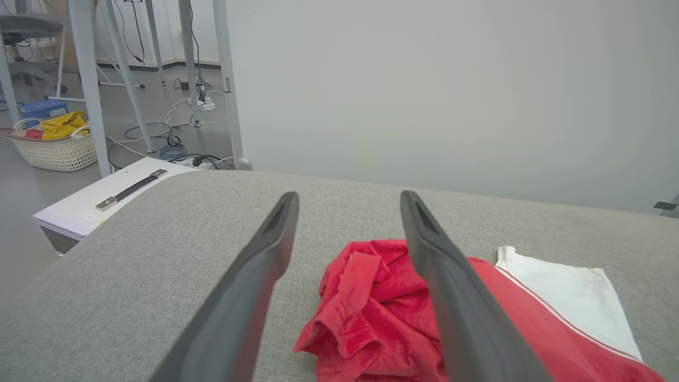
### How far is the spot at pixel [267, 341] from the spot at pixel [297, 72] (m)? Return JSON.
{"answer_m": 0.525}

### How far is the spot at pixel [60, 43] from the spot at pixel [418, 45] (m)? Return JSON.
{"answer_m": 2.478}

### How far is the spot at pixel [564, 236] from the spot at pixel [401, 251] (m)? Return JSON.
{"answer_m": 0.286}

### What's the depth to the spot at pixel [297, 72] (m)? Return JSON.
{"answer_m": 0.576}

### How much distance separates the camera from the spot at pixel [418, 45] (m)? Return JSON.
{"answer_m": 0.519}

### Distance of the spot at pixel [401, 251] from the lens (m)? Return JSON.
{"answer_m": 0.247}

### Distance from camera to the spot at pixel [323, 354]: does it exceed 0.3 m? Return JSON.
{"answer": false}

### How do the spot at pixel [60, 43] and the spot at pixel [267, 341] compare, which is closer to the camera? Return JSON.
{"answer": "spot at pixel [267, 341]"}

